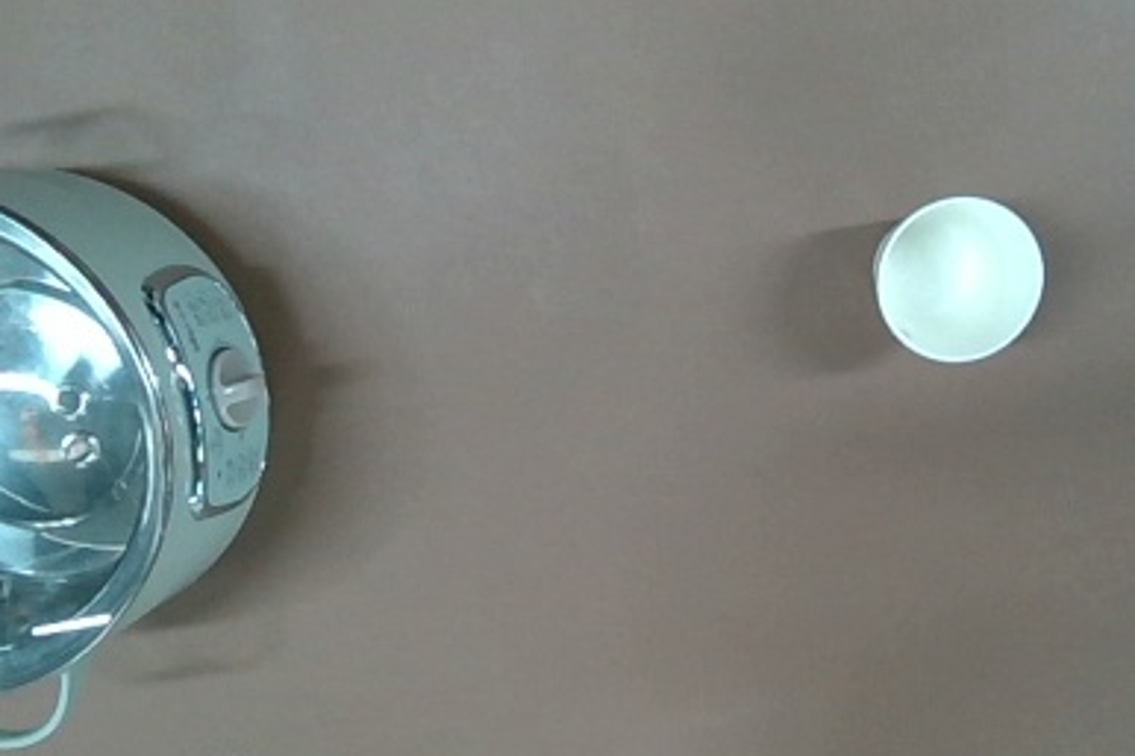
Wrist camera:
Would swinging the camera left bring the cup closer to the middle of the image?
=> no
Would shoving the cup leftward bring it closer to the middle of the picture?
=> yes
